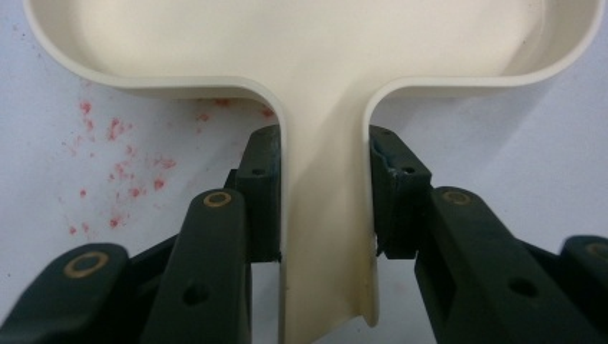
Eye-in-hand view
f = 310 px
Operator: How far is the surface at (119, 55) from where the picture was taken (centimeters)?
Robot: It's roughly 10.9 centimeters from the lens.
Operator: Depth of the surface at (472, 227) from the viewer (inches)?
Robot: About 2.6 inches.
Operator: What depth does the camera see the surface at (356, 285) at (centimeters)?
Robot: I'd say 10.5 centimeters.
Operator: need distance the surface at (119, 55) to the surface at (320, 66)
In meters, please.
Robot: The distance is about 0.071 meters.
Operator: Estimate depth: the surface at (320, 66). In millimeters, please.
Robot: Its depth is about 110 millimeters.
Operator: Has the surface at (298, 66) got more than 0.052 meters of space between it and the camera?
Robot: Yes
